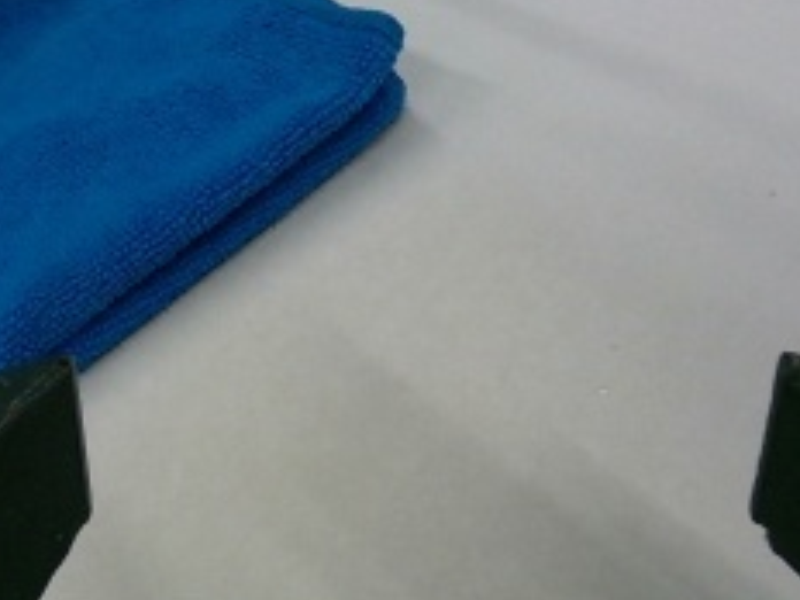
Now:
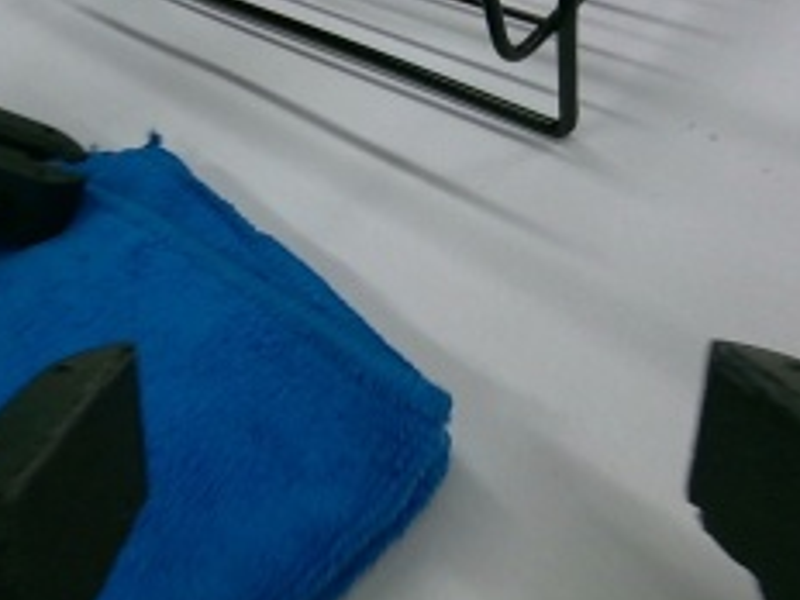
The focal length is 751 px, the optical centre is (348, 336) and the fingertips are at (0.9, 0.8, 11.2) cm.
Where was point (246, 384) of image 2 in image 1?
[259, 49]
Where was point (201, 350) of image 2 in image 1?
[227, 31]
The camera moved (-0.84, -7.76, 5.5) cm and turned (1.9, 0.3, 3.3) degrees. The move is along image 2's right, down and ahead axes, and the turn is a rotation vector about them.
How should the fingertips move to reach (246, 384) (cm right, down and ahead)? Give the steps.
Same point in image 1: (259, 49)
Lens distortion: small
With the camera's turn undone = (259, 49) rotated by (-1.9, -0.3, -3.3) degrees = (241, 83)
Shift in y = 83 - 384 = -301 px
Pixels from centre = 83 - 336 = -253 px
Depth = (focal length · move down - pixels from centre · move ahead) / shift = (751 · (-7.76) - (-253) · 5.5) / (-301) = (-5827.76 - (-1391.5)) / (-301) = -4436.26 / (-301) = 14.7 cm
Right of the camera = (x - centre x) · depth / focal length = (246 - 348) · 14.7 / 751 = -2.0 cm
Down from the camera = (y - centre y) · depth / focal length = (384 - 336) · 14.7 / 751 = 0.9 cm
From the fingertips = (right, down, depth) - fingertips = (-2.0, 0.9, 14.7) - (0.9, 0.8, 11.2) = (-2.9, 0.1, 3.5) cm
Between the fingers? no
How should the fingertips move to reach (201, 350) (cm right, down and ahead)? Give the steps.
Same point in image 1: (227, 31)
Lens distortion: small
With the camera's turn undone = (227, 31) rotated by (-1.9, -0.3, -3.3) degrees = (208, 67)
Shift in y = 67 - 350 = -283 px
Pixels from centre = 67 - 336 = -269 px
Depth = (focal length · move down - pixels from centre · move ahead) / shift = (751 · (-7.76) - (-269) · 5.5) / (-283) = (-5827.76 - (-1479.5)) / (-283) = -4348.26 / (-283) = 15.4 cm
Right of the camera = (x - centre x) · depth / focal length = (201 - 348) · 15.4 / 751 = -3.0 cm
Down from the camera = (y - centre y) · depth / focal length = (350 - 336) · 15.4 / 751 = 0.3 cm
From the fingertips = (right, down, depth) - fingertips = (-3.0, 0.3, 15.4) - (0.9, 0.8, 11.2) = (-3.9, -0.5, 4.2) cm
Between the fingers? no
